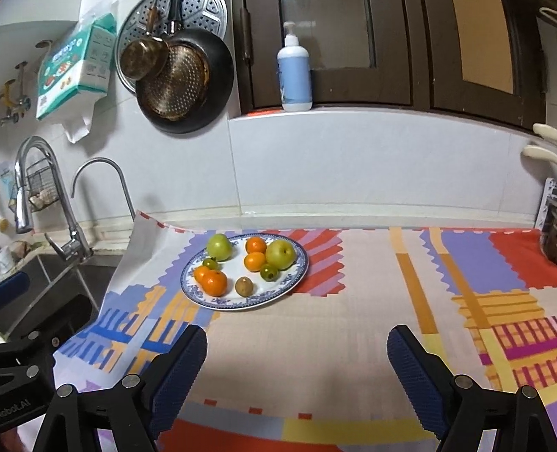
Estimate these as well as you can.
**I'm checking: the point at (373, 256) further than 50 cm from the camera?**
No

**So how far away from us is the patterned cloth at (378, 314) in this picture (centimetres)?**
~31.1 cm

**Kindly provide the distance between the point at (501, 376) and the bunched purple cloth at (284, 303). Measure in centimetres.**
Not in view

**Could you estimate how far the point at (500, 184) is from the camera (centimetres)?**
~40.8 cm

